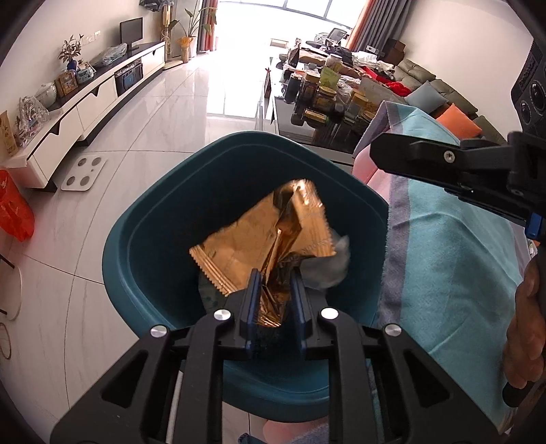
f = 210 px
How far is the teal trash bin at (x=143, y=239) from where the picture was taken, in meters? 0.128 meters
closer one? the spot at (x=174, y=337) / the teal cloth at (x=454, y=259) the spot at (x=174, y=337)
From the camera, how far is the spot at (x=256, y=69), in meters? 2.191 meters
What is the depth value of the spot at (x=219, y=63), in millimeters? 2152 millimeters
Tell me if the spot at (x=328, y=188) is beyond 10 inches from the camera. no
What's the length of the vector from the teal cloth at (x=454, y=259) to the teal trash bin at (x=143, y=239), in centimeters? 20.7 centimeters
